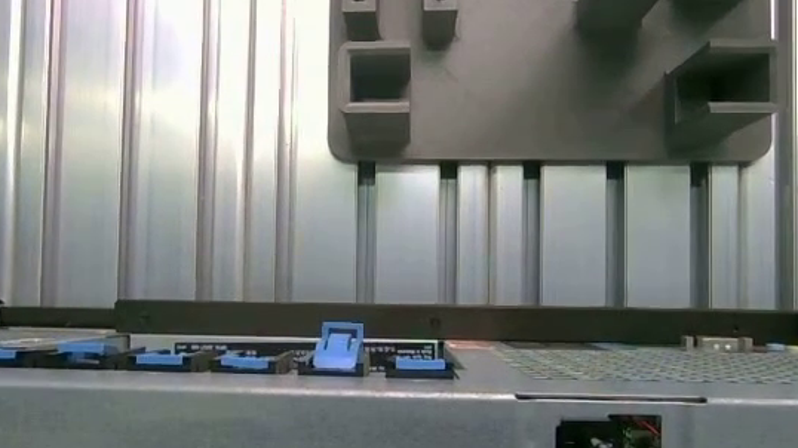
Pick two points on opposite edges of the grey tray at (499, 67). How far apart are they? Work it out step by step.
Physical size: about 18.8 cm
Edge pixels: (331, 43), (770, 43)
Apparent size = 770 - 331 = 439 px
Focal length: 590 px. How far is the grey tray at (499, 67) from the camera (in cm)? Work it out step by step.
Depth = focal length * physical size / apparent size = 590 * 18.8 / 439 = 25.3 cm
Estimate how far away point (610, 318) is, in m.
0.263
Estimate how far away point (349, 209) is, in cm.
28.4
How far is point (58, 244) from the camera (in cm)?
29.0
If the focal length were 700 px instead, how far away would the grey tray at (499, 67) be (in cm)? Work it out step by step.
Depth = focal length * physical size / apparent size = 700 * 18.8 / 439 = 30.0 cm
